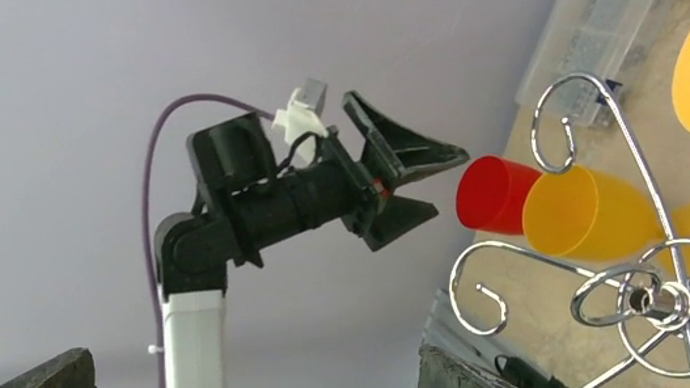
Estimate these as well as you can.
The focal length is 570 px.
Measured left/right from the fingertips, the rack at (657, 299) sits 155 mm to the right.
The rack at (657, 299) lies ahead of the gripper tips, along the gripper axis, by 55 mm.
